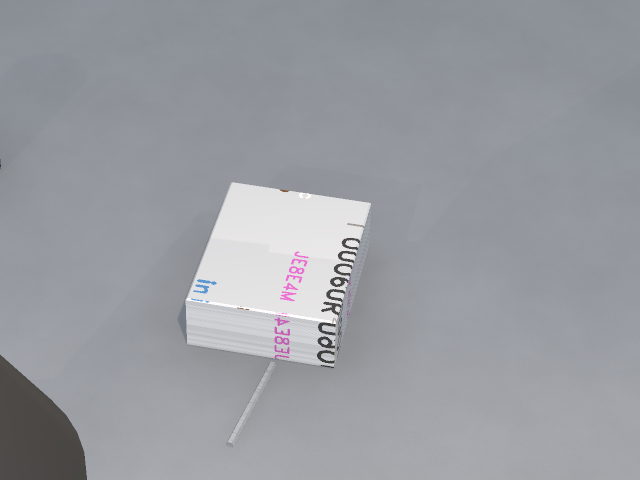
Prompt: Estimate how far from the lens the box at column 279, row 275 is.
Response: about 0.866 m

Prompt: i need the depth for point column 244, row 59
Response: about 1.044 m

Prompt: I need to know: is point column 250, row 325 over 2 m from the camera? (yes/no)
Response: no

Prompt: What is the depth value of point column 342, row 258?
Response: about 0.876 m

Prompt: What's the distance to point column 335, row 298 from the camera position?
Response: about 0.855 m

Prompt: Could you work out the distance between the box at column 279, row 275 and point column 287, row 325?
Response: about 0.028 m

